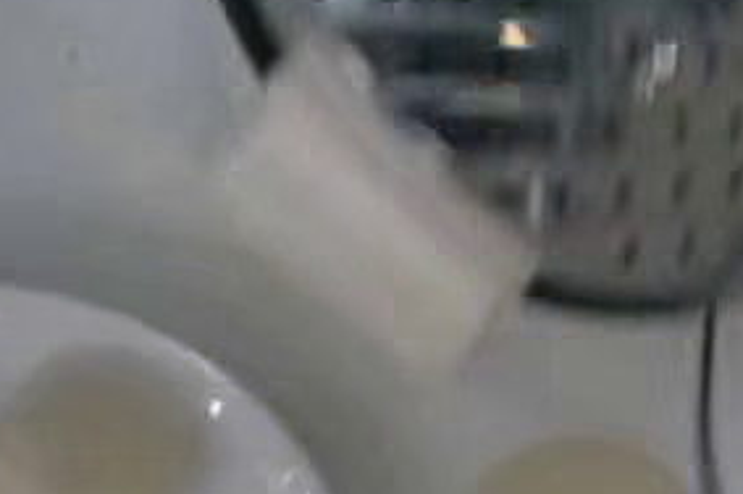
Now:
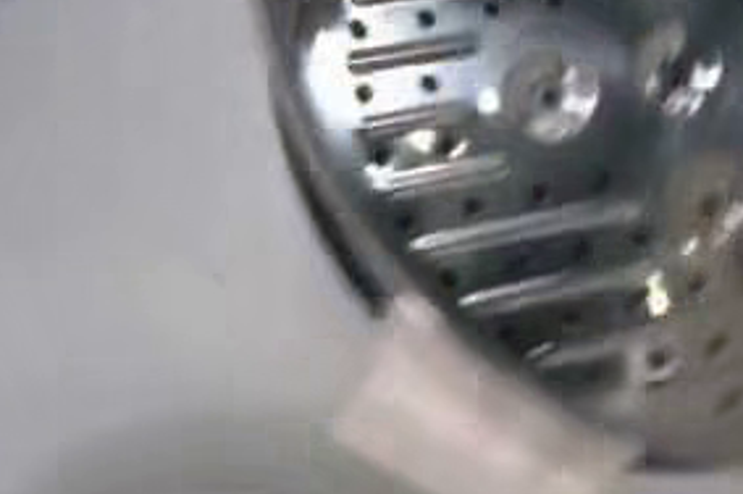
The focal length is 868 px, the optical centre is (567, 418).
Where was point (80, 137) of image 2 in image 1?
out of view
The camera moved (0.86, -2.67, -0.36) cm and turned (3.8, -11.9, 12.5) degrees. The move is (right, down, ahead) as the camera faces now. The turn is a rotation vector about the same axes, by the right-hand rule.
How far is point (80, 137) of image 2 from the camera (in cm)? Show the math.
In image 1: out of view, so can't triangulate
Depth: about 41.7 cm
